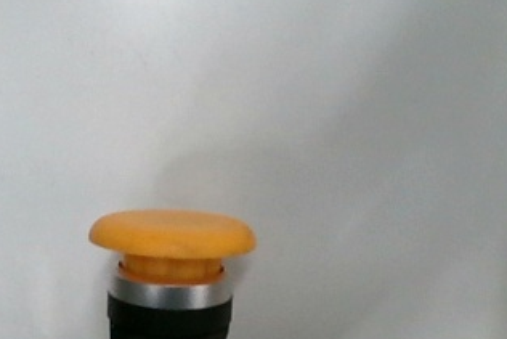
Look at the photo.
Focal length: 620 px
How long is the yellow cap please?
Answer: 37 mm
How far does the camera sit from the yellow cap?
Answer: 139 mm
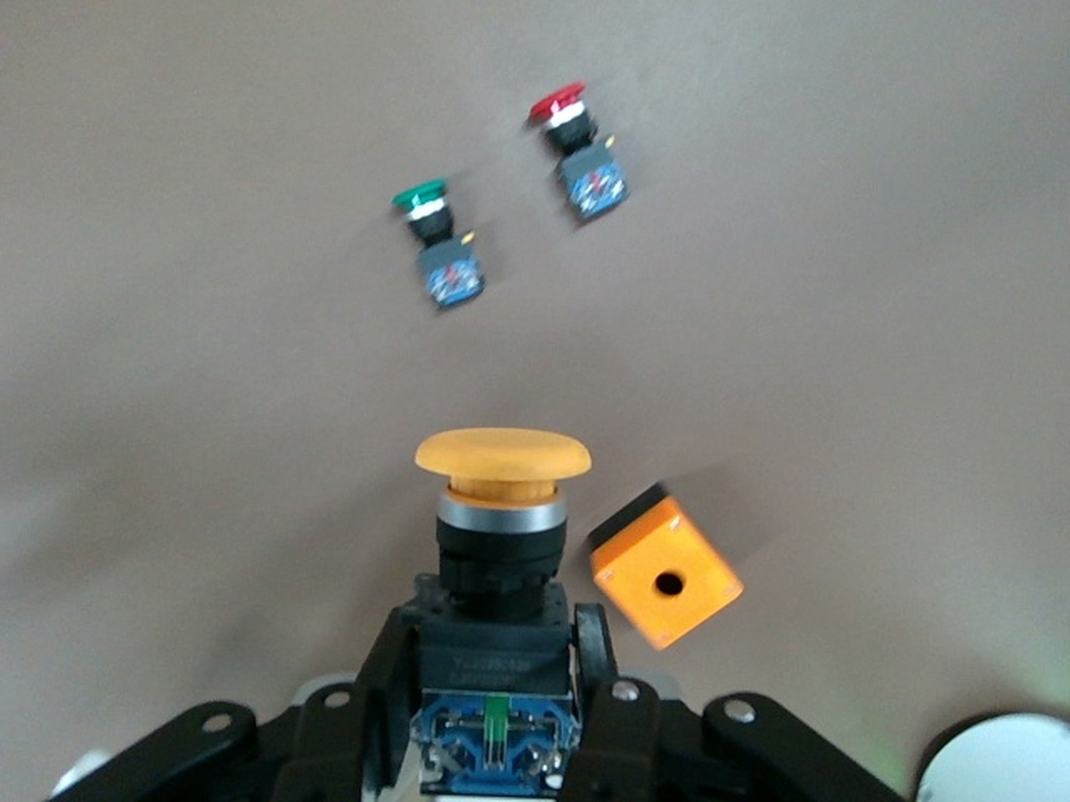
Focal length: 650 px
How far does the camera sit from the yellow cap at pixel (507, 466)?
Answer: 137 mm
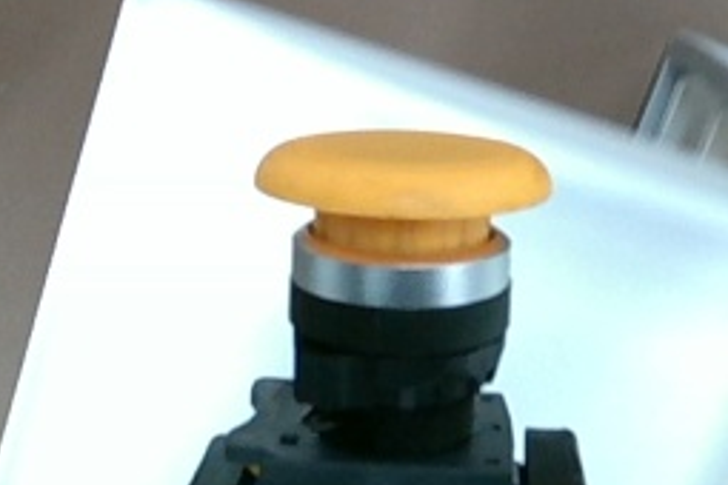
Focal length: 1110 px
How far does the camera sit from the yellow cap at pixel (395, 195)?
Answer: 138 mm
